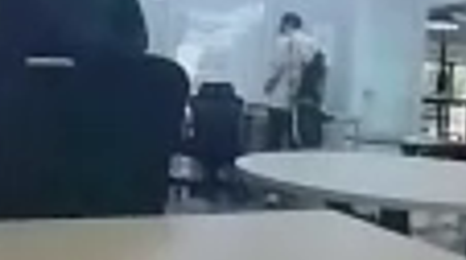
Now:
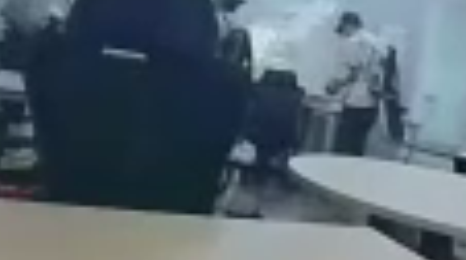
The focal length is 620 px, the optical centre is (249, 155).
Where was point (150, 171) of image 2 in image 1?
[91, 188]
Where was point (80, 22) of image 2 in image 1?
out of view
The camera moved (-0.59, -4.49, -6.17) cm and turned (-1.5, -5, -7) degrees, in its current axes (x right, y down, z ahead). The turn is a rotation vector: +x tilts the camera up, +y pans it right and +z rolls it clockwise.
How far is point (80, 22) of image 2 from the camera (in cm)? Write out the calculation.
Match in image 1: out of view, so can't triangulate
Depth ≈ 126.5 cm
